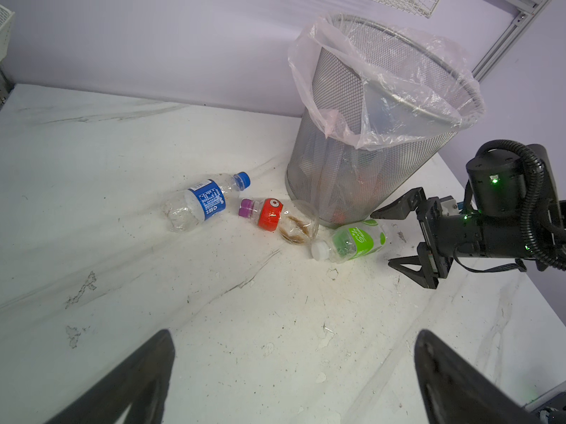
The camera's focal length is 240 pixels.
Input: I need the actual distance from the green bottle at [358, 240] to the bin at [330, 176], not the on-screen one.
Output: about 12.0 cm
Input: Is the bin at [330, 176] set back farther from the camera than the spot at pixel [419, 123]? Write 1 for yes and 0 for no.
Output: 1
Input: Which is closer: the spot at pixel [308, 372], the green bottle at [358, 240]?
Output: the spot at pixel [308, 372]
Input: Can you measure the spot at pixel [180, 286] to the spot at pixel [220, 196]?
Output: about 14.2 cm
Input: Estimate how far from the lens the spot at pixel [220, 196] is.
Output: about 41.1 cm
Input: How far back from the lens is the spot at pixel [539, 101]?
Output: about 59.5 cm
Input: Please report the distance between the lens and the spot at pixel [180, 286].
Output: about 36.7 cm
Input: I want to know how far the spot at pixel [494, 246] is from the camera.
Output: about 28.2 cm
